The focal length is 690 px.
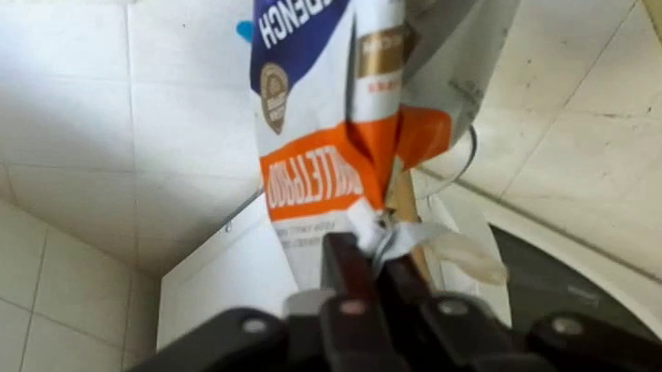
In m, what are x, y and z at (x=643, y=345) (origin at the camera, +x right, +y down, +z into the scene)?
(0.052, 0.027, 0.123)

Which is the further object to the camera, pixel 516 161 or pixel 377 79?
pixel 516 161

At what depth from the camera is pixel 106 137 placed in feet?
1.719

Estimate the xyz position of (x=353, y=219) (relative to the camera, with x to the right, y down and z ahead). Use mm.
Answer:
(5, 8, 165)

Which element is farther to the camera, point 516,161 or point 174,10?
point 516,161

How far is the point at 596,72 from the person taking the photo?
0.510 metres

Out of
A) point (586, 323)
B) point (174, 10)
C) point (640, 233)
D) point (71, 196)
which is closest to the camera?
point (586, 323)

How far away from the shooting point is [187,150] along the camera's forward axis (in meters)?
0.544

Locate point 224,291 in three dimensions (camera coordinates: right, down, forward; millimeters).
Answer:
(-88, 87, 558)

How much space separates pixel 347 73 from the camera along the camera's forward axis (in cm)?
15.6

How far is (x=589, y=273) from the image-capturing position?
0.655 metres

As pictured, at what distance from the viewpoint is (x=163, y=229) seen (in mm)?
634

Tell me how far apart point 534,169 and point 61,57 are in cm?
38.7

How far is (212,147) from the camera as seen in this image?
1.777 feet

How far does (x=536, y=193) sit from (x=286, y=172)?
1.585ft

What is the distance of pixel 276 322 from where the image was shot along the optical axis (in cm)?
12.1

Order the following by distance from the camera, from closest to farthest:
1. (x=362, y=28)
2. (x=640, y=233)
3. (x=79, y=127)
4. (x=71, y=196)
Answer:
(x=362, y=28) < (x=79, y=127) < (x=71, y=196) < (x=640, y=233)

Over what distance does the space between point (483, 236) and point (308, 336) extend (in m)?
0.436

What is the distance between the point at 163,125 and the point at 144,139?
0.079 ft

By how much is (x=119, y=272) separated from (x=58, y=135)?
194 mm

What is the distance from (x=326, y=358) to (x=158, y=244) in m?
0.575

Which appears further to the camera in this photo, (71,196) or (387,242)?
(71,196)

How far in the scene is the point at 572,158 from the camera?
23.18 inches
